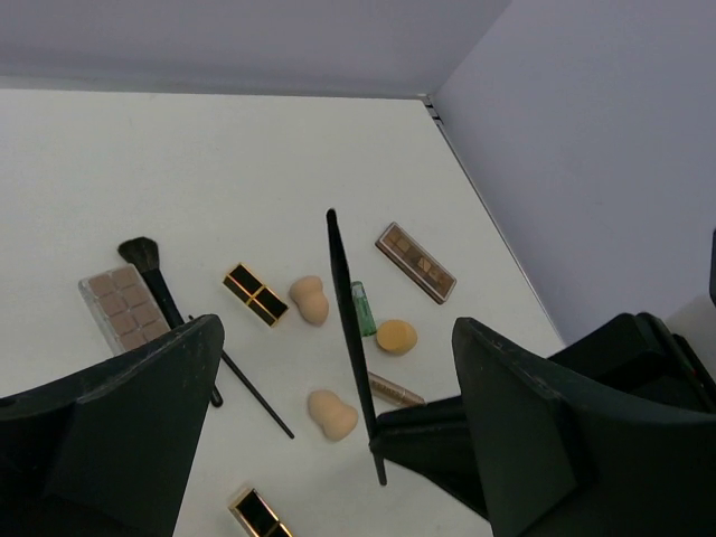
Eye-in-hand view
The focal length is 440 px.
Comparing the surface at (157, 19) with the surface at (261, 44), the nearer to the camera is the surface at (157, 19).
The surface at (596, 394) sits 3.2 inches from the camera.
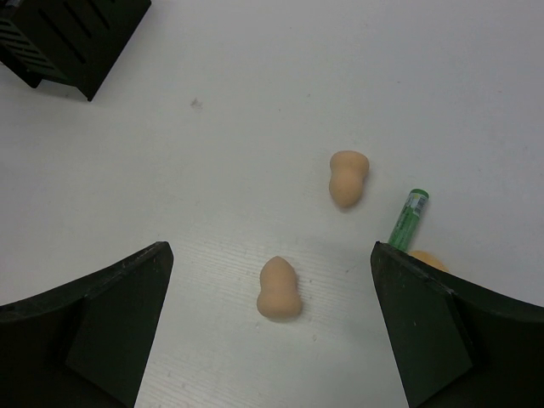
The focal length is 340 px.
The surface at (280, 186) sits 14.2 inches from the camera.
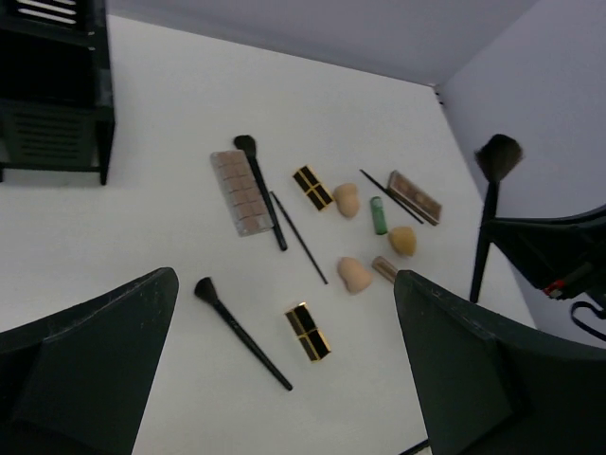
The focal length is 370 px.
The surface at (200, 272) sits 18.1 inches from the camera.
